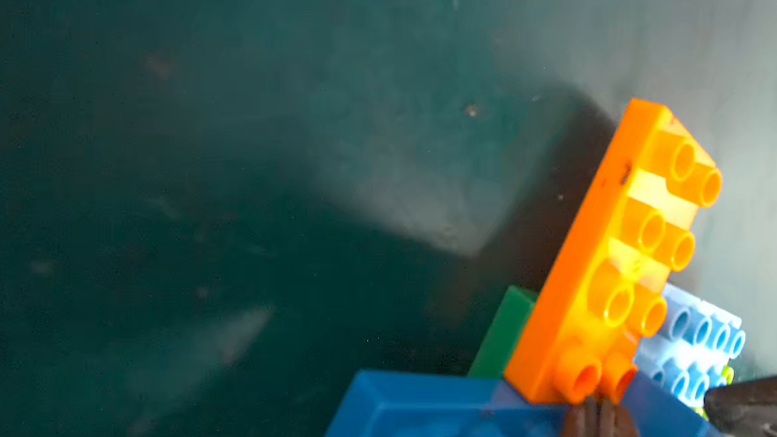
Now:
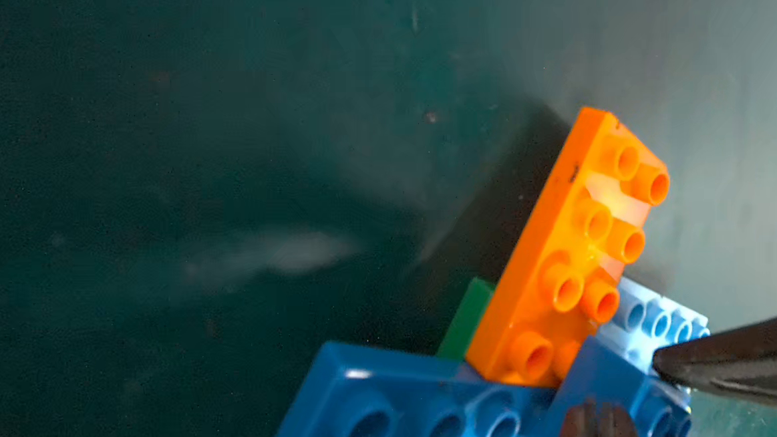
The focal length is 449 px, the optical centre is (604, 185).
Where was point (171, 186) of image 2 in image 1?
[177, 198]
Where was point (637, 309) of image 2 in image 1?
[681, 317]
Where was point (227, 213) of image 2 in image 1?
[243, 227]
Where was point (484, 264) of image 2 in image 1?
[521, 271]
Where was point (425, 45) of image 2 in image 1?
[464, 28]
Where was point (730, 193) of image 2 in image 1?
[762, 185]
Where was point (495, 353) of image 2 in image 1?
[539, 373]
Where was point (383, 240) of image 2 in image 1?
[416, 250]
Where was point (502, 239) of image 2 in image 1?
[540, 243]
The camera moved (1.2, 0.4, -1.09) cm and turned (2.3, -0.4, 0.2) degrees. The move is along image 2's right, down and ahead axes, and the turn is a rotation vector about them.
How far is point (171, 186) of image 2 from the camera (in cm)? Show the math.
In image 1: (177, 198)
Lens distortion: small
Corrected for the turn = (177, 198) rotated by (-2.3, 0.4, -0.2) degrees = (182, 217)
Disparity in y = 217 - 186 = 31 px
Pixels from centre = 217 - 185 = 32 px
Depth = (focal length * move down - pixels from centre * move ahead) / disparity = (449 * 0.4 - 32 * (-1.09)) / 31 = (179.6 - (-34.88)) / 31 = 214.48 / 31 = 6.9 cm
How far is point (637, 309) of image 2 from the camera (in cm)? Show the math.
In image 1: (681, 317)
Lens distortion: small, but non-square pixels can throw off triangulation
Estimated depth ~ 12.9 cm
